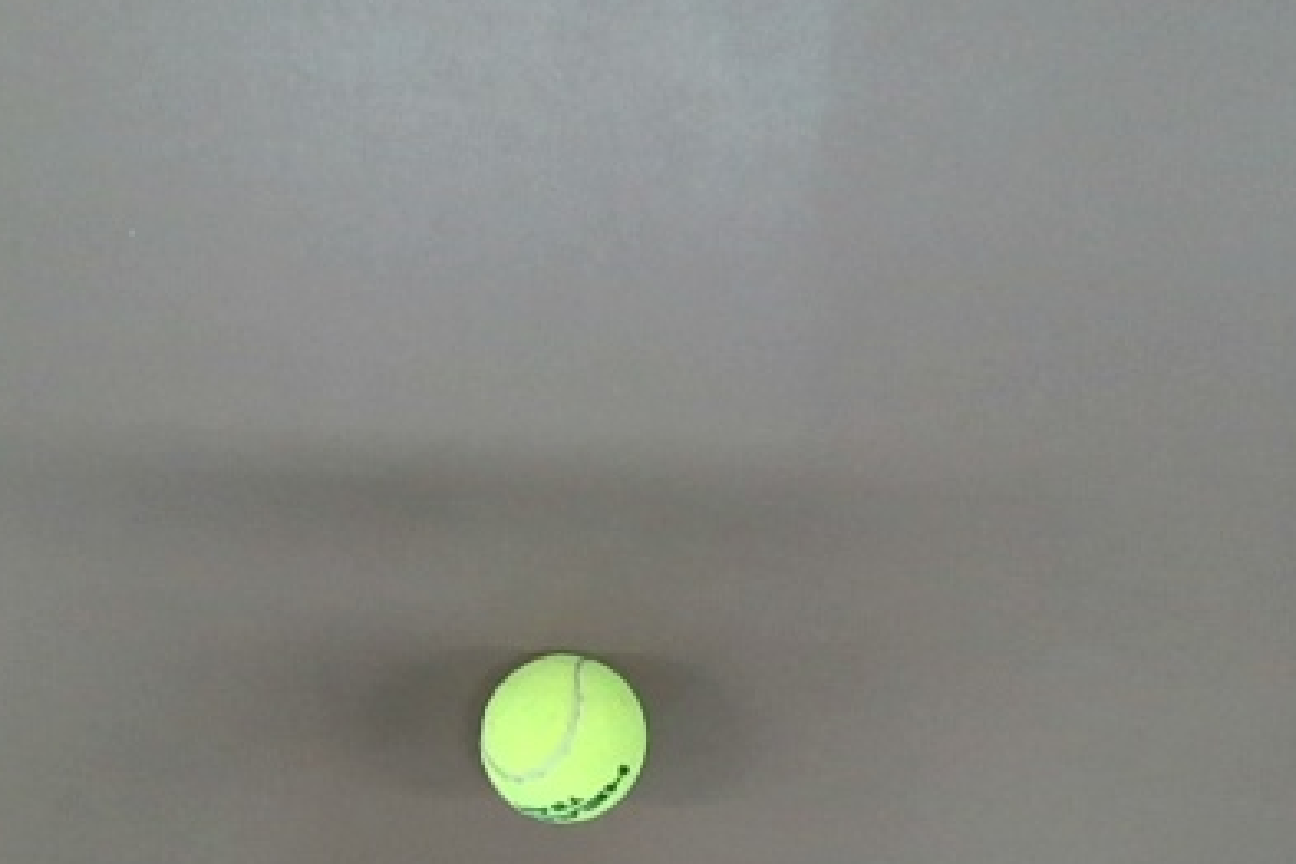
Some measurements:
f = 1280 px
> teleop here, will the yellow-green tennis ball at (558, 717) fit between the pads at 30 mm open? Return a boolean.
false
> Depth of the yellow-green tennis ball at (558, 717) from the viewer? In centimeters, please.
52.2 cm
